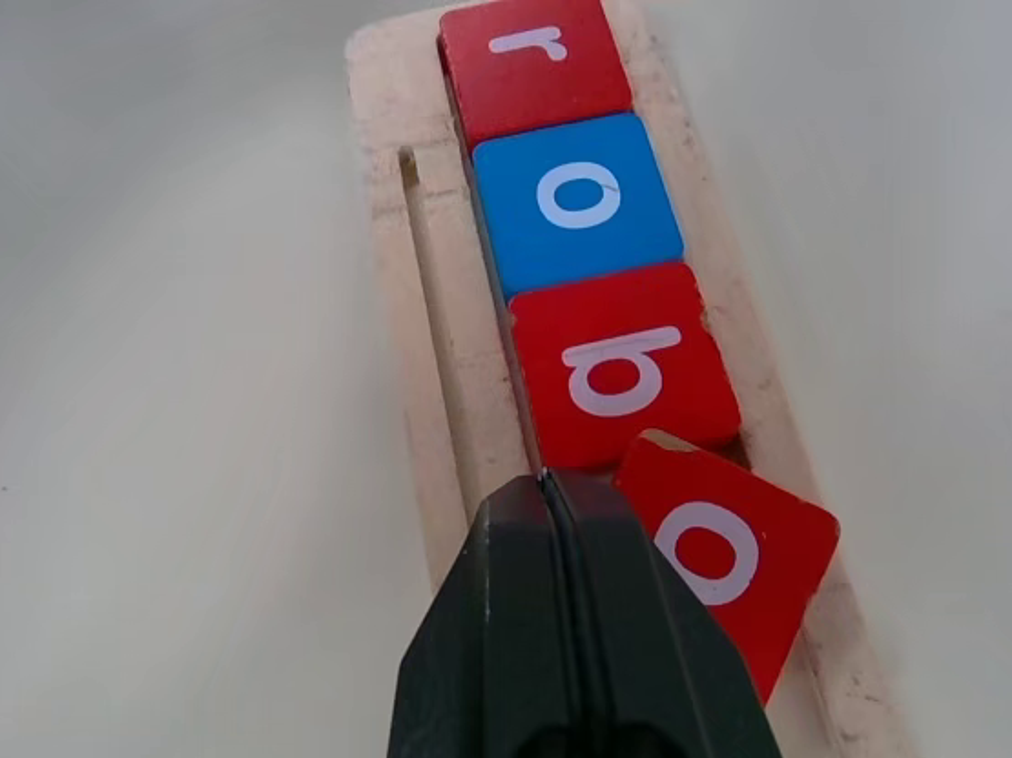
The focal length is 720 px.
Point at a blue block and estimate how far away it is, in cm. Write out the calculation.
Pixel: (577, 208)
Edges: (485, 223), (662, 181)
Span in the image = sqrt((662 - 485)**2 + (223 - 181)**2) = 182 px
True span ~ 2.9 cm
Distance from the camera = focal length * true span / span in the image = 720 * 2.9 / 182 = 11.5 cm
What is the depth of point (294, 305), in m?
0.132
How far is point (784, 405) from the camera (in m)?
0.108
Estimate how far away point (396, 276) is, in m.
0.117
